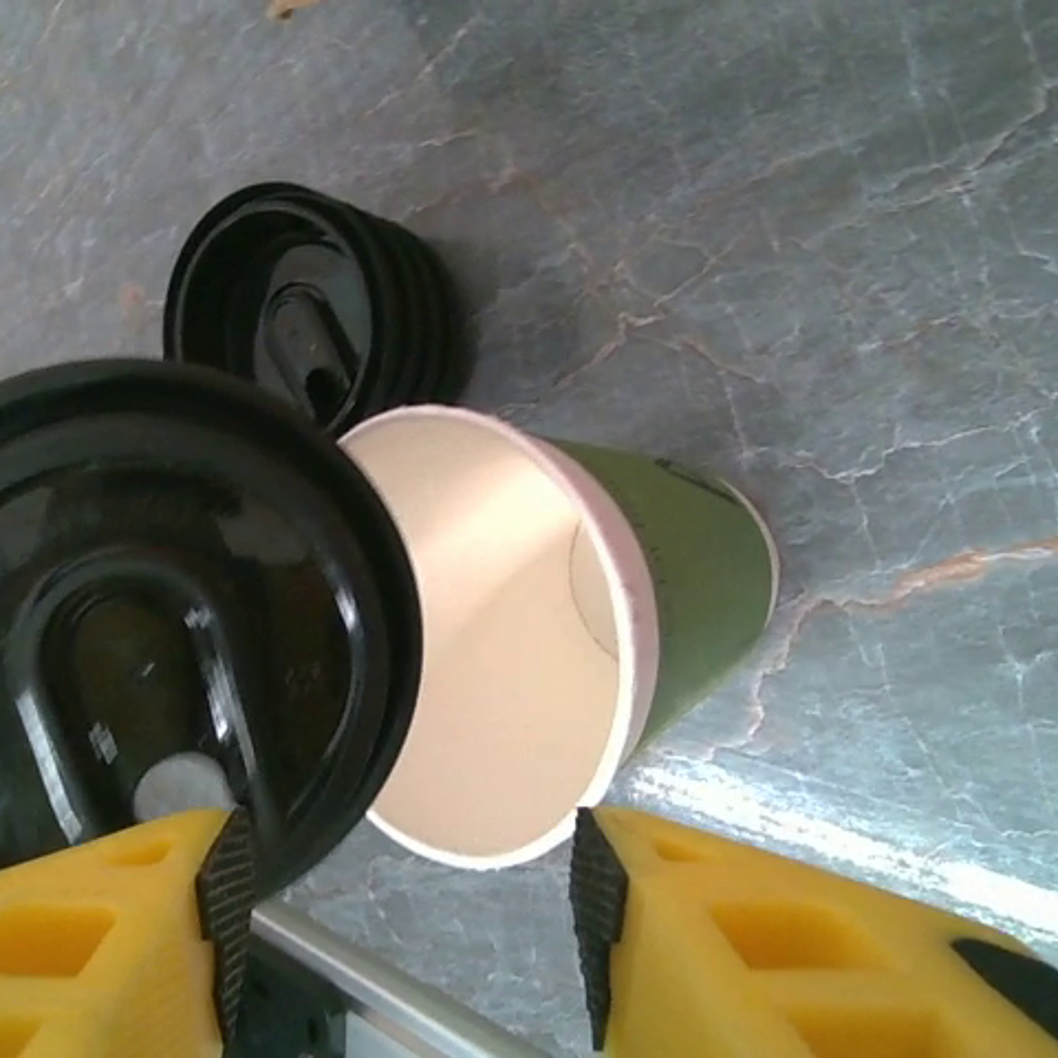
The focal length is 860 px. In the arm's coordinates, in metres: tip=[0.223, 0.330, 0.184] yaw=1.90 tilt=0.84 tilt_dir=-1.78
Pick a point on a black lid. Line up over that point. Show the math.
Black lid: at (117, 585)
Where the gripper would land: (873, 632)
Error right in the picture ≈ -0.047 m
Error up in the picture ≈ 0.026 m
Picture right, in the arm's axes = (cos(yaw), sin(yaw)) = (cos(1.90), sin(1.90)) = (-0.323, 0.946)
Picture up, in the arm's axes = (-sin(yaw), cos(yaw)) = (-0.946, -0.323)
Move = error right · picture right + error up · picture up = -0.047 · (-0.323, 0.946) + 0.026 · (-0.946, -0.323) = (-0.009, -0.053) m
Goal = tip + move = (0.223, 0.330) + (-0.009, -0.053) = (0.214, 0.277) m
Distance to move = √((-0.009)² + (-0.053)²) = 0.054 m
Lined up to begin with (within 0.02 m)? 0.054 ≥ 0.02, so no
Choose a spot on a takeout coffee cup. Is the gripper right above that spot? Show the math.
Takeout coffee cup: at (622, 622)
Where the gripper would land: (873, 632)
Error right in the picture ≈ -0.007 m
Error up in the picture ≈ 0.016 m
Picture right, in the arm's axes = (cos(yaw), sin(yaw)) = (cos(1.90), sin(1.90)) = (-0.323, 0.946)
Picture up, in the arm's axes = (-sin(yaw), cos(yaw)) = (-0.946, -0.323)
Move = error right · picture right + error up · picture up = -0.007 · (-0.323, 0.946) + 0.016 · (-0.946, -0.323) = (-0.013, -0.012) m
Goal = tip + move = (0.223, 0.330) + (-0.013, -0.012) = (0.210, 0.318) m
Distance to move = √((-0.013)² + (-0.012)²) = 0.018 m
Lined up (within 0.02 m)? 0.018 < 0.02, so yes
